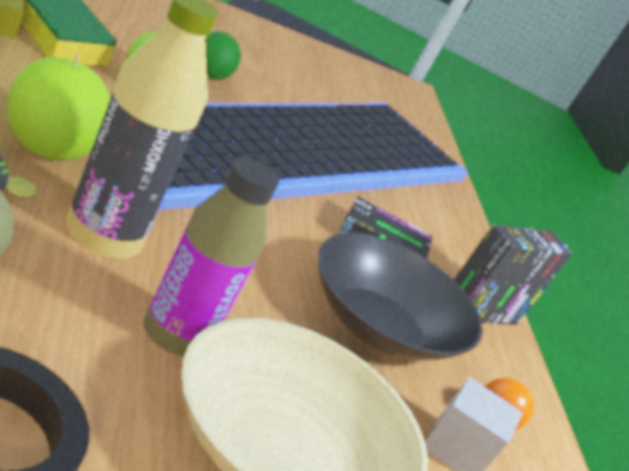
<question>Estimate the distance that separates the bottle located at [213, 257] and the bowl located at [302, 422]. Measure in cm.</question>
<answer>roughly 12.5 centimetres</answer>
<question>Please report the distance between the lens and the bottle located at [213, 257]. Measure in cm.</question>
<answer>roughly 59.1 centimetres</answer>
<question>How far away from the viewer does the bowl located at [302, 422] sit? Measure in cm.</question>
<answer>roughly 62.7 centimetres</answer>
